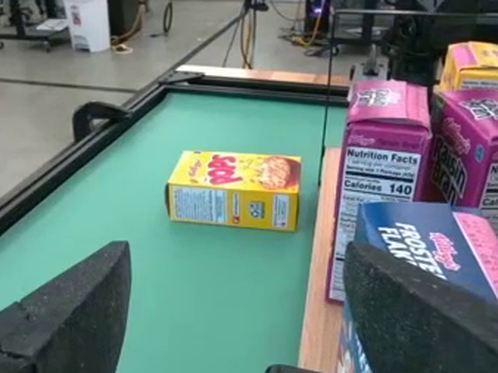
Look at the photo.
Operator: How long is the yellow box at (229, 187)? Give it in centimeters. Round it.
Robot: 12 centimeters.
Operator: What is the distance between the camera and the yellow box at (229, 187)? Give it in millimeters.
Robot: 431 millimeters.
